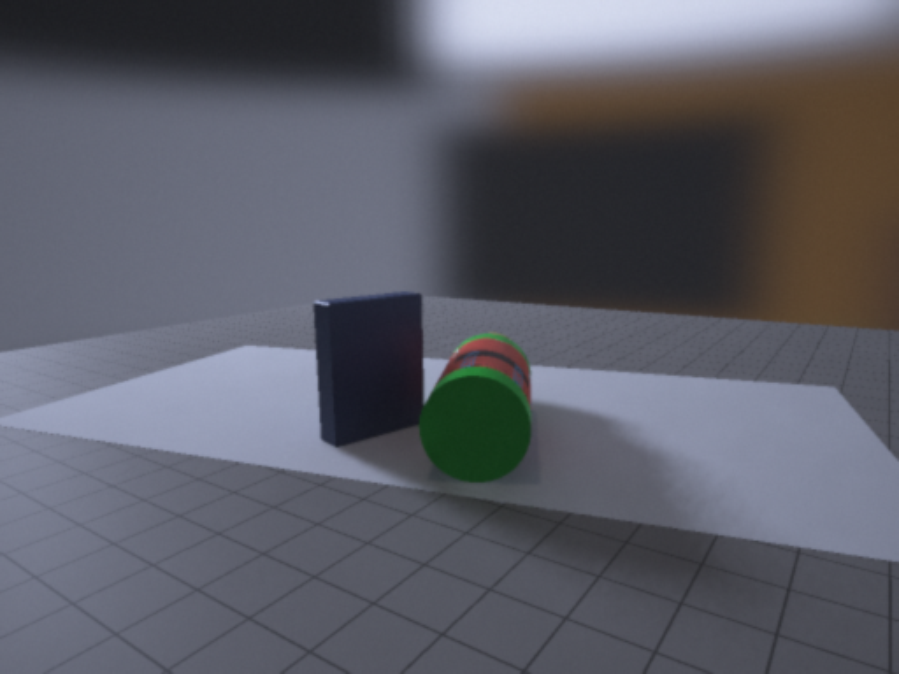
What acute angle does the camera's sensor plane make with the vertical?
11°
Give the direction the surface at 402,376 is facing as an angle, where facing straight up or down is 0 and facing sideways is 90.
90°
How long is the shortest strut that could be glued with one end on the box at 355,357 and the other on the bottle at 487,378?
1.0 centimetres
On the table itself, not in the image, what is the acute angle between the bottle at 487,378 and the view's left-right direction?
83°
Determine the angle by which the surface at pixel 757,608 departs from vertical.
90°
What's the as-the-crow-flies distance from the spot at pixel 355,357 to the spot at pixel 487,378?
7.4 centimetres
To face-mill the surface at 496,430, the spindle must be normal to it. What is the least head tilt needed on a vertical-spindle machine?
90°
